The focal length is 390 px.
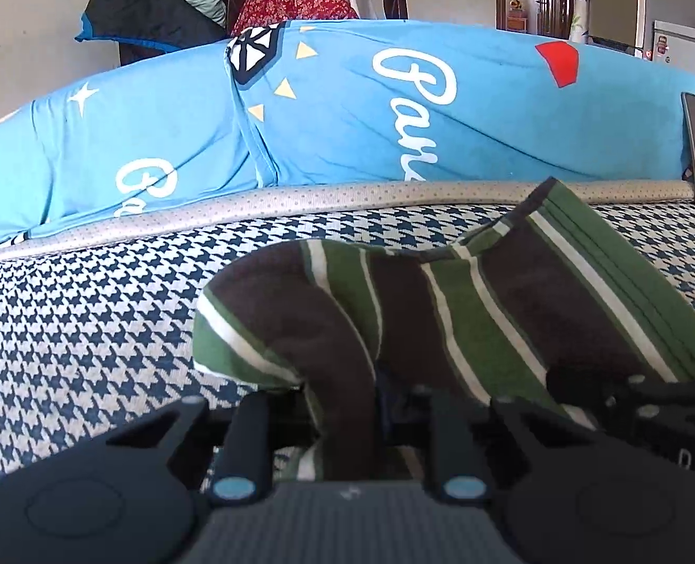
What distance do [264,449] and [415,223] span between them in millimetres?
287

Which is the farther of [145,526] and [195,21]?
[195,21]

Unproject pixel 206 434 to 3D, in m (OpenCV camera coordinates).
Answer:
(-0.035, 0.038, 0.088)

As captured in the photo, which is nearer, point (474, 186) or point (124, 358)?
point (124, 358)

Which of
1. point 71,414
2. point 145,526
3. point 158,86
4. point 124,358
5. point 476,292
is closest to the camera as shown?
point 145,526

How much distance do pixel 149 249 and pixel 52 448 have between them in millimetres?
212

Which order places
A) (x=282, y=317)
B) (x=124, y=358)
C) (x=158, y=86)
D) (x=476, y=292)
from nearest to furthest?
(x=282, y=317), (x=476, y=292), (x=124, y=358), (x=158, y=86)

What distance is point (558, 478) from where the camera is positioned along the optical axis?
0.182 feet

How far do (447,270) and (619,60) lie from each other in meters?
0.415

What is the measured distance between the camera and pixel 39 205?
370mm

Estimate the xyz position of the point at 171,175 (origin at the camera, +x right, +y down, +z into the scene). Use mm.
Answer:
(-186, -112, 373)

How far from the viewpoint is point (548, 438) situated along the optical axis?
7.5 cm

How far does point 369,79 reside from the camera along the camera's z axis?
1.122 ft

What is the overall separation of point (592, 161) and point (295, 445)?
442 mm

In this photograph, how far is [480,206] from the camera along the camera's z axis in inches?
14.03

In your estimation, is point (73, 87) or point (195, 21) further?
point (195, 21)

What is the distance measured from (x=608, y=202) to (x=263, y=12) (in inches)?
48.68

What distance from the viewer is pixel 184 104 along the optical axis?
1.119 feet

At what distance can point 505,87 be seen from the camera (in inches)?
13.61

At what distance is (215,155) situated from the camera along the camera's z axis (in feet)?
1.193

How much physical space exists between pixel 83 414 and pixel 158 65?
1.110 feet

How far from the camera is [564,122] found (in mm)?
358

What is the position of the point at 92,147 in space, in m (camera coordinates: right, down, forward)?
(-0.286, -0.151, 0.351)
